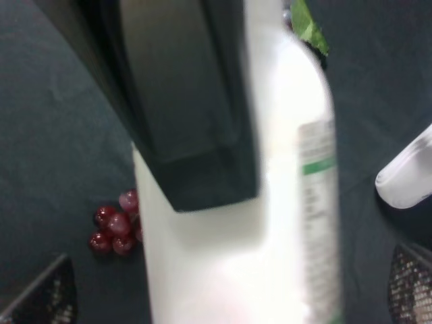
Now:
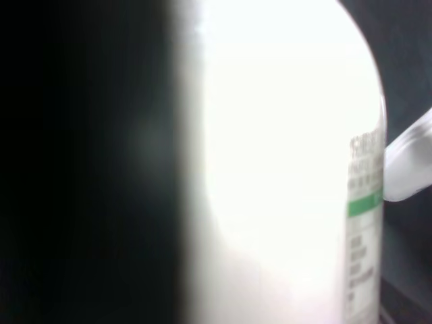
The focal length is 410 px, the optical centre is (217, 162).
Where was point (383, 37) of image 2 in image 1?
[392, 60]
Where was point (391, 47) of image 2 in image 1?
[399, 70]
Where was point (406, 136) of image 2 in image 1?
[410, 149]
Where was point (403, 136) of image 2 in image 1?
[408, 149]
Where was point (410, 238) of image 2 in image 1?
[417, 242]
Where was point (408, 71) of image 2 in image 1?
[415, 91]
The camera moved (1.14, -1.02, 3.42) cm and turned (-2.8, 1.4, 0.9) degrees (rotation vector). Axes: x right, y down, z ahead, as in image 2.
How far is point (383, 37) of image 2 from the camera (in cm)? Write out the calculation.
In image 1: (392, 60)
Lens distortion: small
Without the rotation = (392, 60) rotated by (2.8, -1.4, -0.9) degrees = (381, 37)
Parallax in x = 381 - 383 = -2 px, too small to triangulate
Depth: about 35.8 cm
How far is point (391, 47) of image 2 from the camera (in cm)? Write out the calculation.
In image 1: (399, 70)
Lens distortion: small
Without the rotation = (399, 70) rotated by (2.8, -1.4, -0.9) degrees = (388, 47)
Parallax in x = 388 - 391 = -3 px, too small to triangulate
Depth: about 35.5 cm
